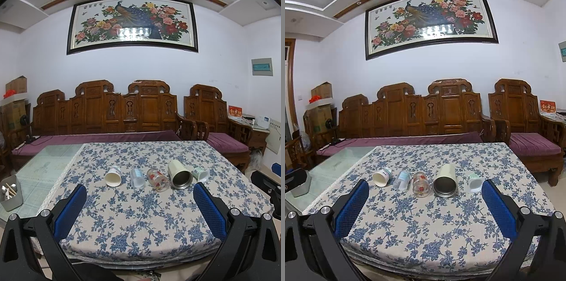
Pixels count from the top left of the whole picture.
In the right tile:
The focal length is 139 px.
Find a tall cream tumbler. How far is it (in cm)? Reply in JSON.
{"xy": [445, 181], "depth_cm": 49.3}
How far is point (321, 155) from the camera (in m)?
1.40
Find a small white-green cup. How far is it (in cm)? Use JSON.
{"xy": [474, 182], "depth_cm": 46.8}
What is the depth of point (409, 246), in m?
0.29
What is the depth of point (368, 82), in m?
1.74
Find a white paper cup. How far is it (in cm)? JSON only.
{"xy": [381, 177], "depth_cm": 56.3}
